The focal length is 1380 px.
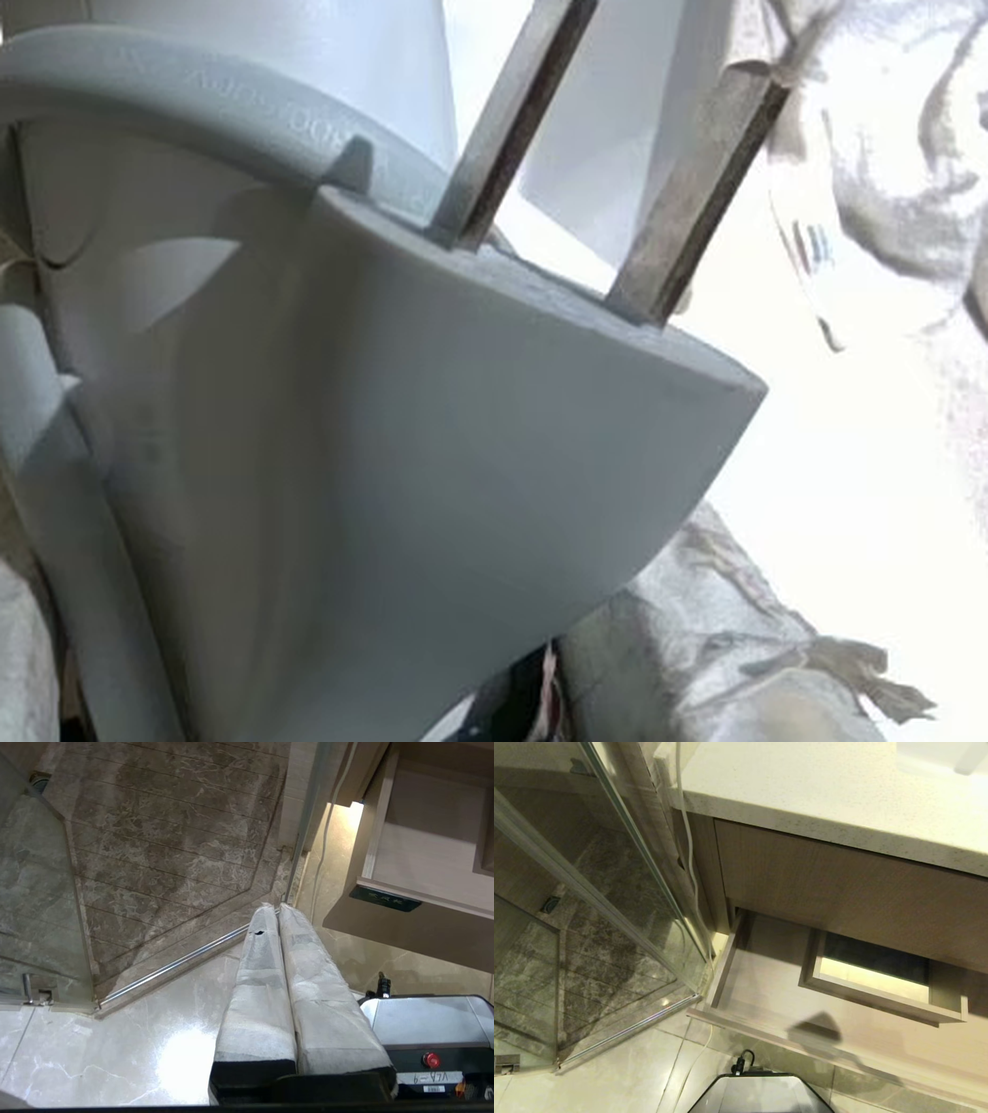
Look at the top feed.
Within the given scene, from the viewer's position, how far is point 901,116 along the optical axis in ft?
2.03

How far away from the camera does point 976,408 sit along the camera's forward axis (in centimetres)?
63.9

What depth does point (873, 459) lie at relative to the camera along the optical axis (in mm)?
575

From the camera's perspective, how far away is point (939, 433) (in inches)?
24.17

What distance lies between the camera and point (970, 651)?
56.4 centimetres

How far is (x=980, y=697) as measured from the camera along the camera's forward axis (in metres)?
0.56

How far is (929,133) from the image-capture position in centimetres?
61.6

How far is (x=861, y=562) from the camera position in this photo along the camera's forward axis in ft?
1.78
